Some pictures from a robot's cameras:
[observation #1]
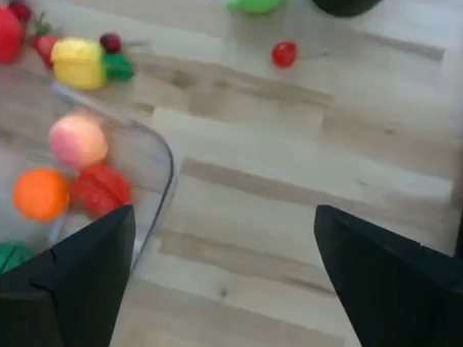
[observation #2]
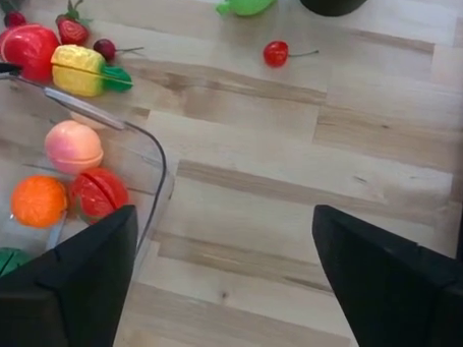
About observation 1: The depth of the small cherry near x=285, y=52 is 32.9 cm.
